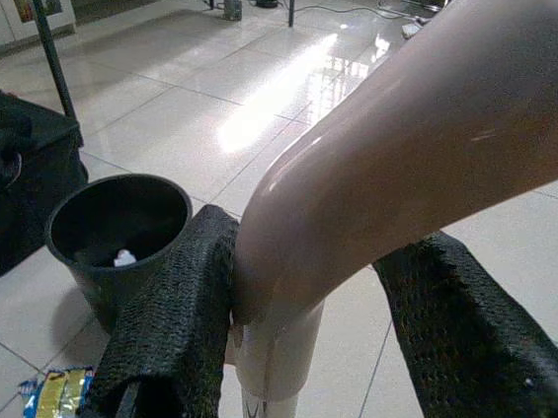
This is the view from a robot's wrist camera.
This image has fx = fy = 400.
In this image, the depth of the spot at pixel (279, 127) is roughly 1.344 m.
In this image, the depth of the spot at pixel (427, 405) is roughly 0.075 m.
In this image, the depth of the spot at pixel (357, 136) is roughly 0.061 m.
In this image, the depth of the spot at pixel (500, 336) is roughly 0.057 m.
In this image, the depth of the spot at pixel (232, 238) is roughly 0.083 m.
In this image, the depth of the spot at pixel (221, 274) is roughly 0.074 m.
